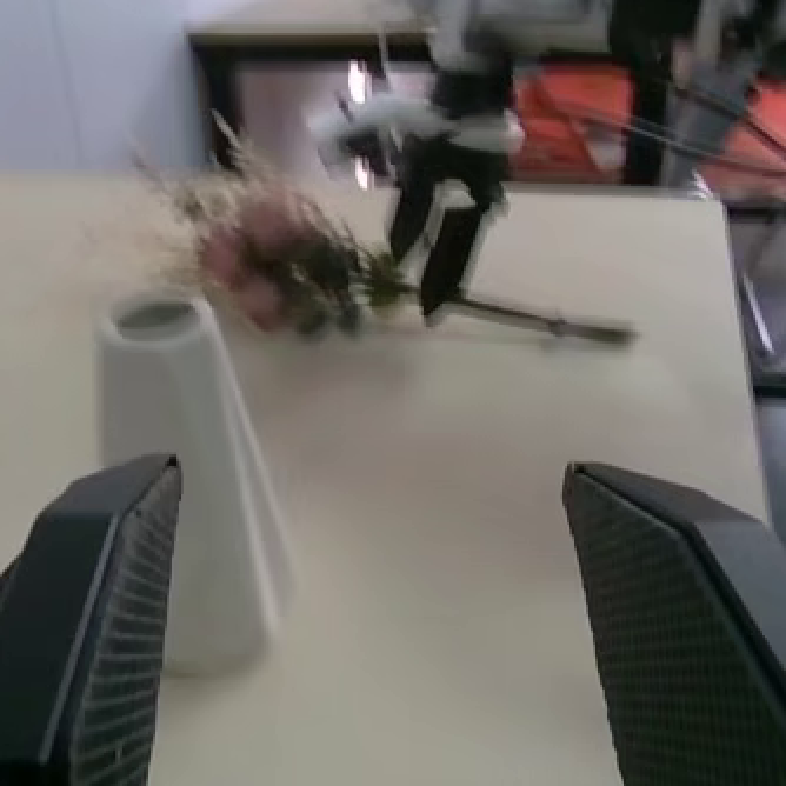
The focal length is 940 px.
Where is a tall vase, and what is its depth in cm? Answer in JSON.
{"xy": [172, 398], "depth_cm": 31.2}
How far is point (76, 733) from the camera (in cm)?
6.3
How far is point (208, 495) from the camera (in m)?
0.328
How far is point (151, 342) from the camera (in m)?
0.306
